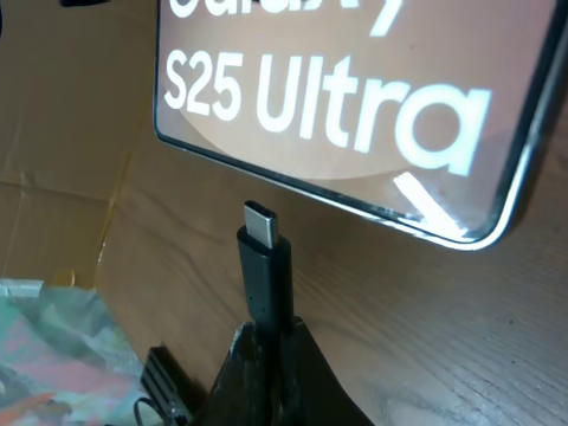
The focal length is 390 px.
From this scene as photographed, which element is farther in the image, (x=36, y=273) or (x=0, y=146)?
(x=36, y=273)

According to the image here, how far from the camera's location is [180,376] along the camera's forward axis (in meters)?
0.551

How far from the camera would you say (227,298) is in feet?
1.667

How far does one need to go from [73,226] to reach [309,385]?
900 mm

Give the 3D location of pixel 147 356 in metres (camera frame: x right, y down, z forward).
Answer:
(-0.220, 0.231, 0.604)

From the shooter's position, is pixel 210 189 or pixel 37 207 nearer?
pixel 210 189

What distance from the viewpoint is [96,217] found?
0.857m

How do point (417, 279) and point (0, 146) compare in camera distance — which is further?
point (0, 146)

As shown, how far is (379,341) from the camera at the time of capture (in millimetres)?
348

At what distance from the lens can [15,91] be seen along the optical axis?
67.6cm

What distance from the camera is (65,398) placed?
93.8 cm

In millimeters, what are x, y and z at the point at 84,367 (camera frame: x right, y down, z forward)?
(-511, 396, 950)

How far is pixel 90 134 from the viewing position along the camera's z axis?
786mm

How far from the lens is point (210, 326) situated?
52.6 centimetres

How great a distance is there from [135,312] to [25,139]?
0.401 metres

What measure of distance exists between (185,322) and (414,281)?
1.207ft

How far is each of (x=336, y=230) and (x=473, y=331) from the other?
155 millimetres
